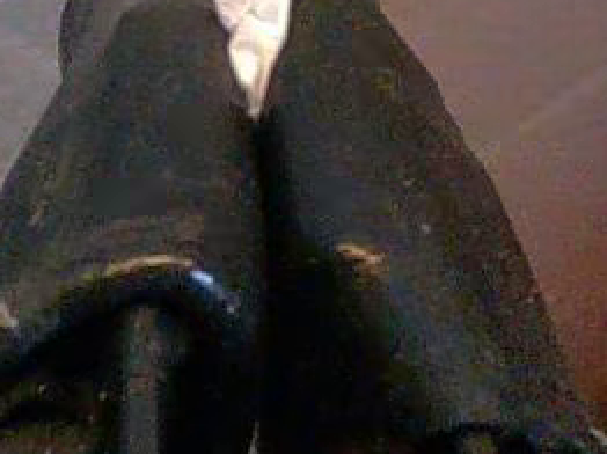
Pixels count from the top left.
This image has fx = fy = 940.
### Quick one: depth of pixel column 288, row 165?
About 5.9 centimetres.

### Estimate the real-world distance between pixel column 221, row 96 and pixel column 288, row 165.
About 0.6 centimetres.

### What's the distance from my viewpoint to pixel column 170, row 84?
About 5.9 centimetres.

### how far is pixel column 170, row 84 from pixel column 300, row 193 in real life
About 1.1 centimetres.

### Estimate how far from the lens pixel column 300, row 193 is.
About 5.9 centimetres.

### Find the real distance, not the image one, between pixel column 311, row 179 and pixel column 237, row 137.
About 0.5 centimetres.

### Is distance camera to pixel column 221, row 96 smaller than 10 centimetres?
Yes.

